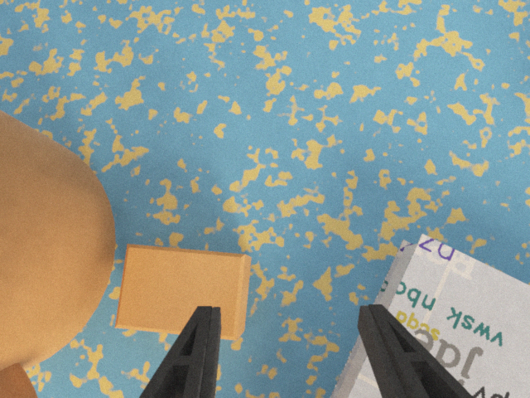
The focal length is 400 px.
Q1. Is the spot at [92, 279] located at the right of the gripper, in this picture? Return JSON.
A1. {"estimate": false}

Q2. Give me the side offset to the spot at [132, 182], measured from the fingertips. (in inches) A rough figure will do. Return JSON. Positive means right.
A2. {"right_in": -2}

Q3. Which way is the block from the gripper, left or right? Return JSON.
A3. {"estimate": "left"}

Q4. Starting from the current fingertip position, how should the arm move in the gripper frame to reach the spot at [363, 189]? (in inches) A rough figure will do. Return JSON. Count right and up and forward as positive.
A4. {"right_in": 1, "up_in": 0, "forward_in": 2}

